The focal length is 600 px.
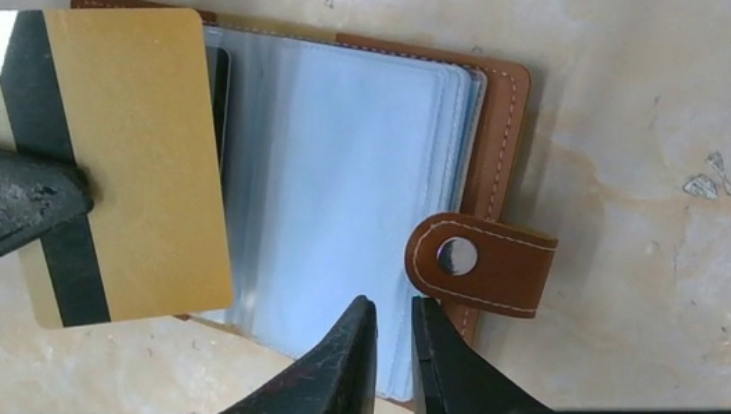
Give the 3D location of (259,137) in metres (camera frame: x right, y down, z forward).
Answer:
(-0.031, -0.021, 0.184)

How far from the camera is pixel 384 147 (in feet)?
0.54

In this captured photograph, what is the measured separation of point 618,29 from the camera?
5.77 inches

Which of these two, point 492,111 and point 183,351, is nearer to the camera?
point 492,111

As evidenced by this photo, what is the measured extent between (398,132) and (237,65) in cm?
5.6

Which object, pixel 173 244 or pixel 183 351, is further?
pixel 183 351

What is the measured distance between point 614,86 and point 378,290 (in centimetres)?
8.3

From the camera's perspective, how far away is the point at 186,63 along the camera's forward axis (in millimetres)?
156

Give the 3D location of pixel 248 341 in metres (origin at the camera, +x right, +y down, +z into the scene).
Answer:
(-0.041, 0.047, 0.212)

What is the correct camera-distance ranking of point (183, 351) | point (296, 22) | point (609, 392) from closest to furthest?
point (609, 392)
point (296, 22)
point (183, 351)

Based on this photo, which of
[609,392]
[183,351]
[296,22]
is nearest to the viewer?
[609,392]

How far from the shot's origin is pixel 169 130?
0.524 feet

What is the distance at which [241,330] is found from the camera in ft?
0.68

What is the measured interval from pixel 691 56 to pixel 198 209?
132 mm

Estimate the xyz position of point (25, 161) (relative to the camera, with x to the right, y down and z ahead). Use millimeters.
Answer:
(-82, -11, 152)

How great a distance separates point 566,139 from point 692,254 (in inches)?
1.72

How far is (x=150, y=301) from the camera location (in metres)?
0.17

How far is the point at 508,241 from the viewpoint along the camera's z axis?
14.2 centimetres

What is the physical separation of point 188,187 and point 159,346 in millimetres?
92

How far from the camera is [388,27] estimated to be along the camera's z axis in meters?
0.17

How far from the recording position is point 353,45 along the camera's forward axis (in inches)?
6.77

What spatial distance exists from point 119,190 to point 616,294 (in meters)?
0.14

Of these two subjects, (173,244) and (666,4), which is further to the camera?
(173,244)
